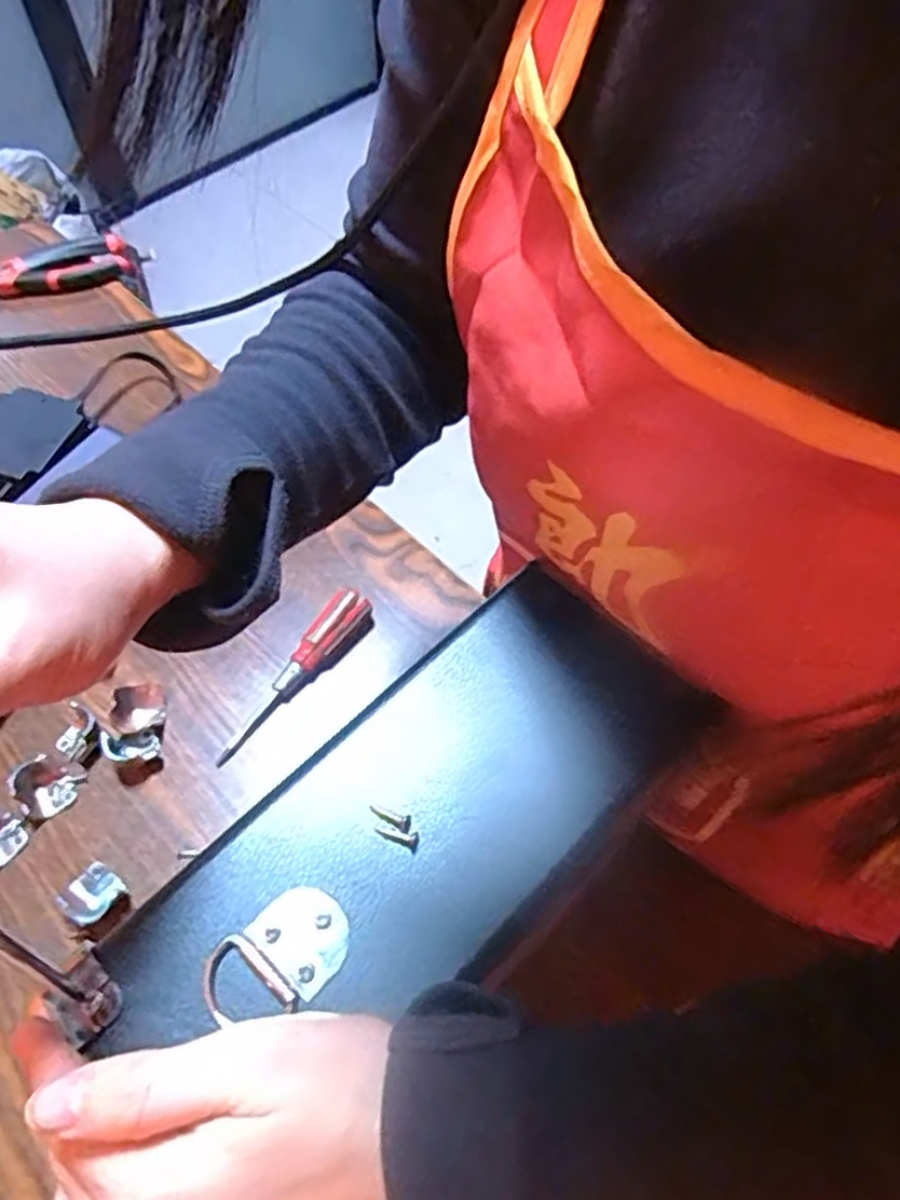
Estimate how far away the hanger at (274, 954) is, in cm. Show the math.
Endpoints: (210, 1014), (344, 911)
True span ~ 5.2 cm
Apparent span = sqrt((344 - 210)**2 + (1014 - 911)**2) = 169 px
Focal length ~ 800 px
Distance = focal length * true span / apparent span = 800 * 5.2 / 169 = 24.6 cm
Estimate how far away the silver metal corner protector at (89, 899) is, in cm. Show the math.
Endpoints: (67, 920), (116, 873)
True span ~ 3.8 cm
Apparent span = sqrt((116 - 67)**2 + (920 - 873)**2) = 68 px
Distance = focal length * true span / apparent span = 800 * 3.8 / 68 = 44.7 cm
